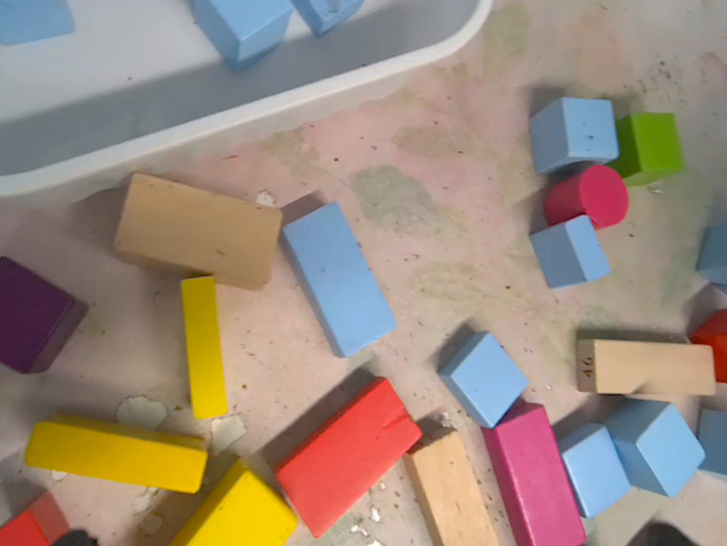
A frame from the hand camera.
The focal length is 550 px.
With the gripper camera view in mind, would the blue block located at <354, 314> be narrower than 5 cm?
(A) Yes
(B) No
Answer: A
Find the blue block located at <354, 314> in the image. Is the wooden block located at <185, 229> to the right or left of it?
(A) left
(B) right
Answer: A
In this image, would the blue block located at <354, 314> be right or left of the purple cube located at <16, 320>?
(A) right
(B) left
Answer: A
